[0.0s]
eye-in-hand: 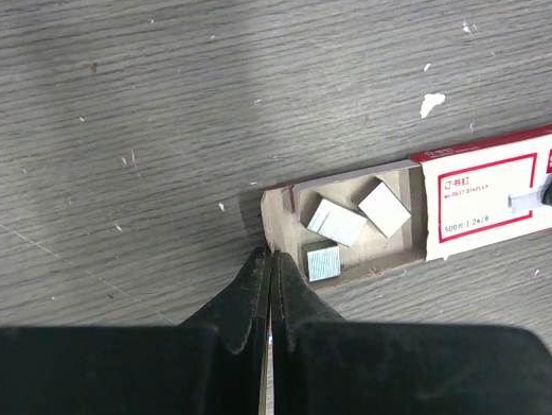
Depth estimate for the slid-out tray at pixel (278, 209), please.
146 millimetres
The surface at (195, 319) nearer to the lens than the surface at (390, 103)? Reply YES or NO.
YES
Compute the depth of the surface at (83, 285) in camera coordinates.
139 millimetres
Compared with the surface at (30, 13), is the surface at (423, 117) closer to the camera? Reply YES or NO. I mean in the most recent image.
NO
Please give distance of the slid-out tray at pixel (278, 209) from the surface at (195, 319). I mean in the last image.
67 millimetres
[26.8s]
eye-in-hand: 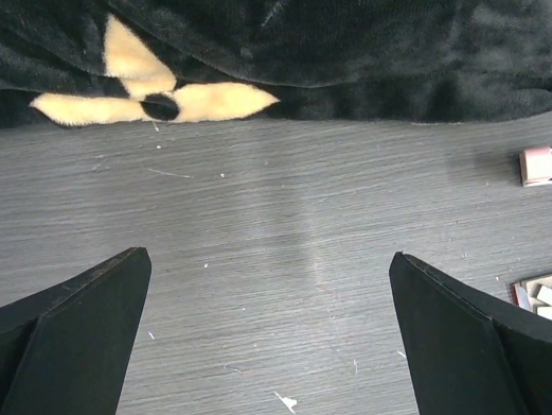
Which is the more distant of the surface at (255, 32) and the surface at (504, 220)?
the surface at (504, 220)
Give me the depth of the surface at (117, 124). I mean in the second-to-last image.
127 millimetres
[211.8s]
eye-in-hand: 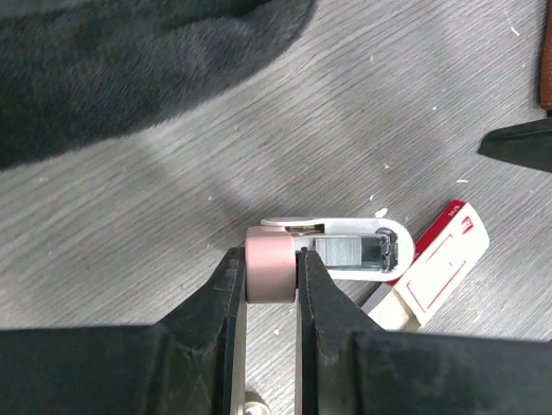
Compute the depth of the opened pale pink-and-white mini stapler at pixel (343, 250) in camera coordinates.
174 millimetres
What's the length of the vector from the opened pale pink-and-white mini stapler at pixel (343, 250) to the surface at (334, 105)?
73 millimetres
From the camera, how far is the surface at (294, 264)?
127 millimetres
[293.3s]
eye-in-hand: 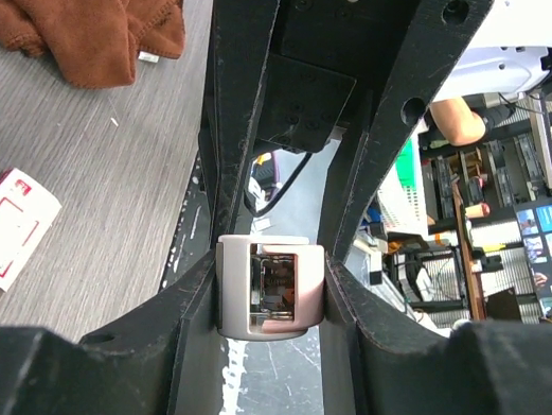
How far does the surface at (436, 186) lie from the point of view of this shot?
5127 millimetres
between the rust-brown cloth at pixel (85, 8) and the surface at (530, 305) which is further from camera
the surface at (530, 305)
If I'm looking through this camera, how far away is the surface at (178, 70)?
447 millimetres
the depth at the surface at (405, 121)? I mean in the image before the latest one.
223 millimetres
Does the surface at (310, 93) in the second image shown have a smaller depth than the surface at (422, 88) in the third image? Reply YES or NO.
NO
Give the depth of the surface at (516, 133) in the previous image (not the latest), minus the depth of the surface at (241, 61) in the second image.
-89 millimetres
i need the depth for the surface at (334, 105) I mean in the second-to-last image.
202 millimetres
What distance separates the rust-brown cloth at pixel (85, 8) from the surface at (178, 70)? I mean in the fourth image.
152 millimetres
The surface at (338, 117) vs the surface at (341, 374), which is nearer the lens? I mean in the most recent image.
the surface at (341, 374)
